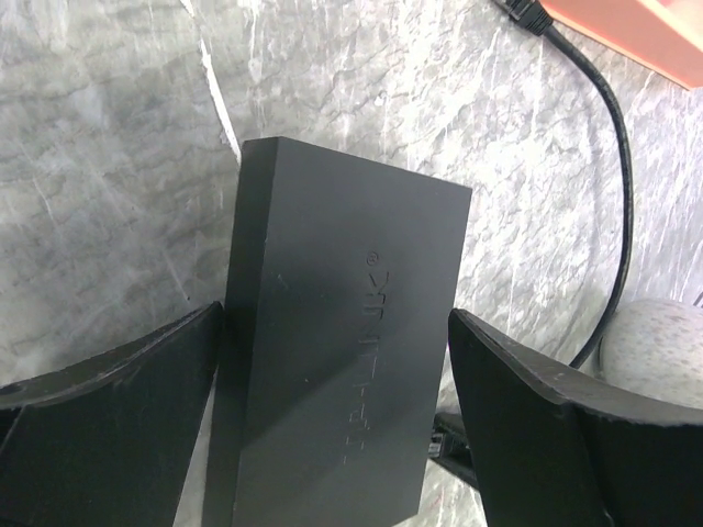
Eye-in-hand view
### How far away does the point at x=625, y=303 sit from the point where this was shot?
~40.5 centimetres

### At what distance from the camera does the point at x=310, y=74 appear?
~16.1 centimetres

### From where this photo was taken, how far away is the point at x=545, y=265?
~29.6 centimetres

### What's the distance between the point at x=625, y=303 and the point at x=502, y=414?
~38.5 centimetres

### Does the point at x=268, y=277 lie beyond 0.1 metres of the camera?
yes

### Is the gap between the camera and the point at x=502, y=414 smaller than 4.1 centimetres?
no

